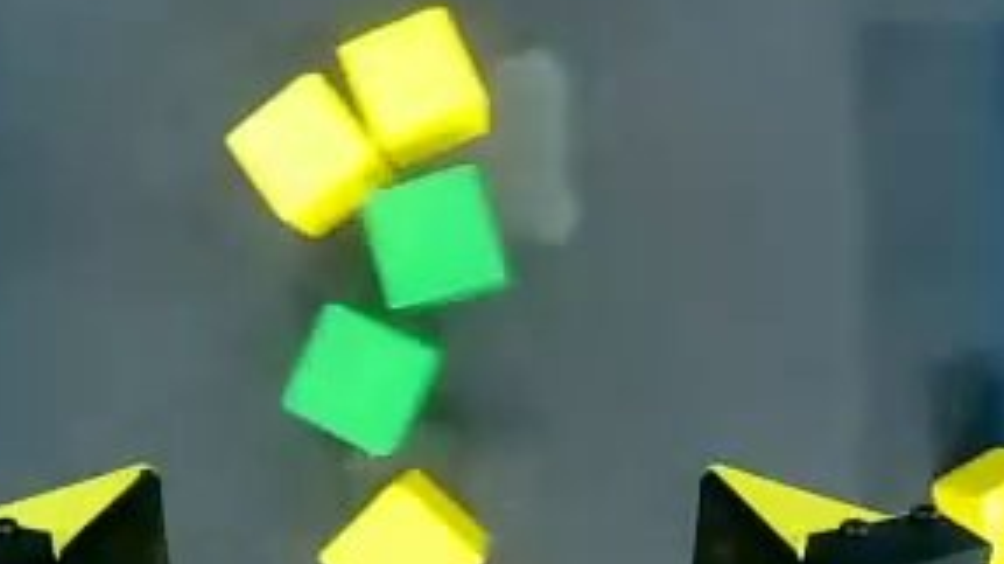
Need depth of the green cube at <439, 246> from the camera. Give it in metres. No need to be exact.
approximately 0.18 m

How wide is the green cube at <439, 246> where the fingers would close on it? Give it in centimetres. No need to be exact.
approximately 3 cm

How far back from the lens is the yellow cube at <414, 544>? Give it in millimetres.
approximately 163 mm

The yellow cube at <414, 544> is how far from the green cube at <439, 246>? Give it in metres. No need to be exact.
approximately 0.07 m

